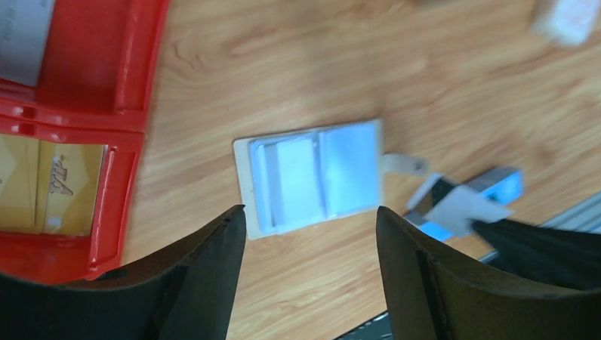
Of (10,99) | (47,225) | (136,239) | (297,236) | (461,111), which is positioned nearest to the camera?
(10,99)

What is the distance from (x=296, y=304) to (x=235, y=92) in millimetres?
247

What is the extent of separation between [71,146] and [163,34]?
117 millimetres

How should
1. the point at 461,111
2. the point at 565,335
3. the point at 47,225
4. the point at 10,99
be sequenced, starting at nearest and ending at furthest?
the point at 565,335
the point at 10,99
the point at 47,225
the point at 461,111

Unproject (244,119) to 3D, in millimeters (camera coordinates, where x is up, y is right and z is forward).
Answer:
(47, -53, 310)

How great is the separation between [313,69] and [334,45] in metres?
0.031

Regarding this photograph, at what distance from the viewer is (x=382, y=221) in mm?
134

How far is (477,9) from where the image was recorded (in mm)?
362

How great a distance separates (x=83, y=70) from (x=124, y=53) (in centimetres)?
5.6

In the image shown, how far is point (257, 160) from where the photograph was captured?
31.6 centimetres

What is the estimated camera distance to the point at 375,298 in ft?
1.373

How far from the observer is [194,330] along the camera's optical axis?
0.085 metres

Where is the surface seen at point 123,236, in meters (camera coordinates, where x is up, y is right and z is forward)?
(-0.054, -0.145, 0.271)

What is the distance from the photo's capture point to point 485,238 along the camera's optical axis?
0.755 ft

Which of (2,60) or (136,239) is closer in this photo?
(2,60)

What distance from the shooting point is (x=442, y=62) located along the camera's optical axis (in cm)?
36.3

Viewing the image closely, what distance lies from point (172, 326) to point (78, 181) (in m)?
0.256

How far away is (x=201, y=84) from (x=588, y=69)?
0.523 meters

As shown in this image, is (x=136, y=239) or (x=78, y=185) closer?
(x=78, y=185)

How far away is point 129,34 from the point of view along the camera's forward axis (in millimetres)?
226

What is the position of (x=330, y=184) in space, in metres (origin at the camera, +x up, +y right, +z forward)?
(-0.016, 0.032, 0.346)

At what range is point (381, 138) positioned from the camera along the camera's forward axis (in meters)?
0.362

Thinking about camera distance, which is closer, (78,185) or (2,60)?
(2,60)
